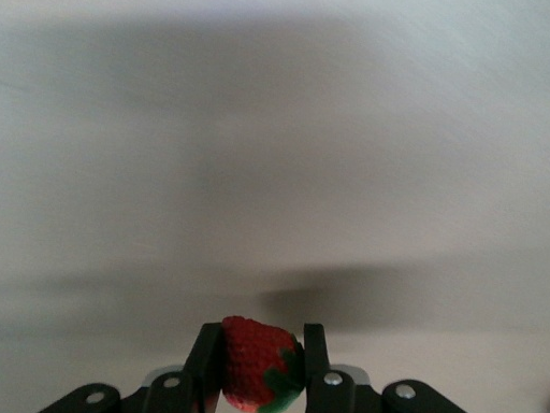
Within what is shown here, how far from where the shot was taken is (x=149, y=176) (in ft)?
0.529

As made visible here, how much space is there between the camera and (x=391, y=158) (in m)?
0.151

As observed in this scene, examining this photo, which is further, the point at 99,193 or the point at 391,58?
the point at 99,193

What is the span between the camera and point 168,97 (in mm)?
150

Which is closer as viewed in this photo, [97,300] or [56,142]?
[56,142]

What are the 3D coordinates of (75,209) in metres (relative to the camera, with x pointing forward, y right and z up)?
(0.169, -0.080, -0.001)

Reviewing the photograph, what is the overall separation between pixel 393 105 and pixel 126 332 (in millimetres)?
149

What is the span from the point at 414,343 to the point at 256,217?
89 mm

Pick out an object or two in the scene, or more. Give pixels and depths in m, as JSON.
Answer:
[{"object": "strawberries", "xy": [254, 364], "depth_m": 0.138}]

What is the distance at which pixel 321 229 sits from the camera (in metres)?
0.163

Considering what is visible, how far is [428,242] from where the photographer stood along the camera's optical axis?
162 mm

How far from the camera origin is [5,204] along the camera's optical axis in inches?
6.72

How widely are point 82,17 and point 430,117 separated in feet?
0.411

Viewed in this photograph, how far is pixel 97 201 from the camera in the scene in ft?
0.548

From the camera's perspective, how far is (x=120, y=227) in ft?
0.559

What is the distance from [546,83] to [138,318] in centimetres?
18.5

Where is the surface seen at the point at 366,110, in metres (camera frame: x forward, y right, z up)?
(0.145, 0.033, 0.034)

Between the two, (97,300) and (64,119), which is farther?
(97,300)
